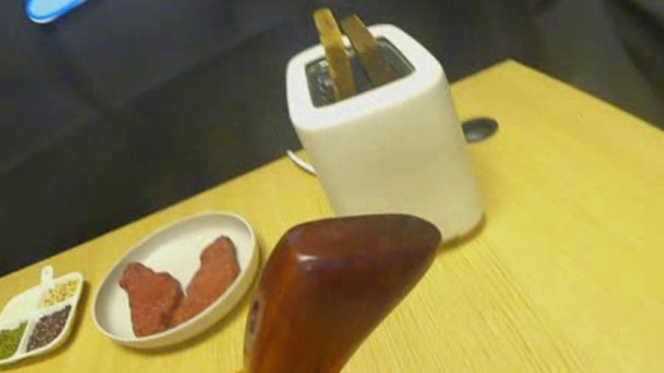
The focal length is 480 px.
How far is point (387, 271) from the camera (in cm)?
7.5
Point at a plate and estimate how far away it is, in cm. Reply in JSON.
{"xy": [174, 283], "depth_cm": 49.1}
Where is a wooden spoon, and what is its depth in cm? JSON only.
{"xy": [319, 313], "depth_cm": 7.7}
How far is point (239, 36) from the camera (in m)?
0.686
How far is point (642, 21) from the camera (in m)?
0.562
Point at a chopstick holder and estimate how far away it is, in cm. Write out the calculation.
Pixel: (390, 138)
Edge pixels: (310, 170), (460, 118)
Size in pixels = sqrt((460 - 310)^2 + (170 - 118)^2) = 159 px
Actual size ≈ 11.8 cm
Distance = focal length * actual size / size in pixels = 480 * 11.8 / 159 = 35.6 cm
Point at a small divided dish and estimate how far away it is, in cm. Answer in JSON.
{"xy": [34, 322], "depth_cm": 54.5}
